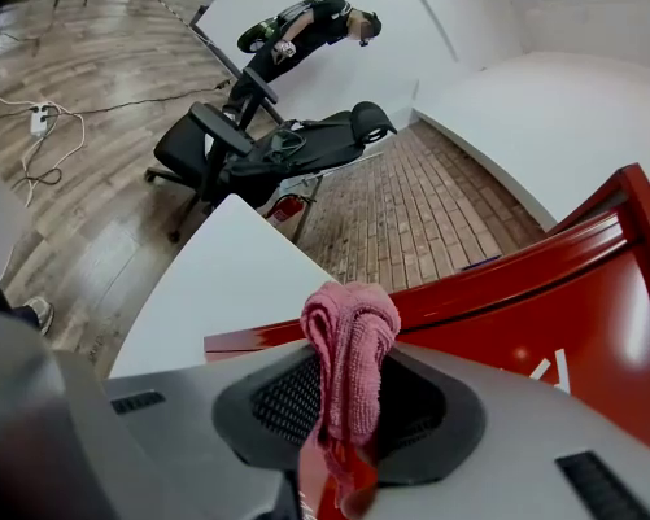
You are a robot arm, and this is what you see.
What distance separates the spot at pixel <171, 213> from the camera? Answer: 0.977 metres.
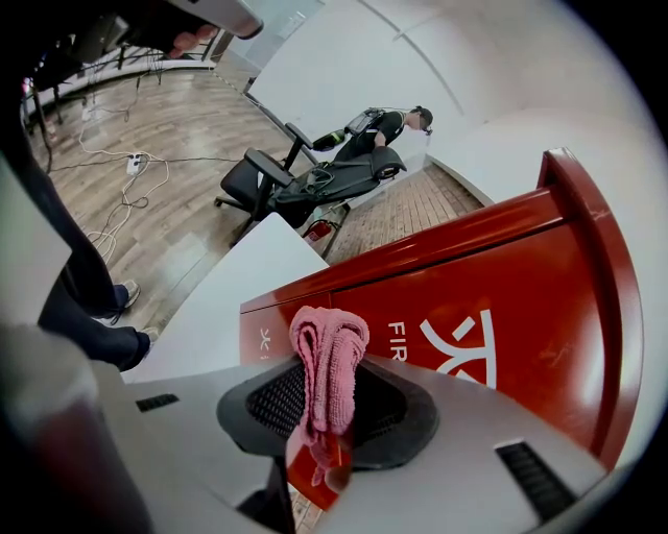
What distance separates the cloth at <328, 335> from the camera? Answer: 0.085 metres.
